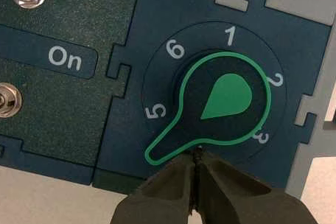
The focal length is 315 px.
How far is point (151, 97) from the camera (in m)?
0.158
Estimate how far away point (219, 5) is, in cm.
15.7
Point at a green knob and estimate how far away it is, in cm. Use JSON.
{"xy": [227, 102], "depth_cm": 14.0}
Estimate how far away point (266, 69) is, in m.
0.162
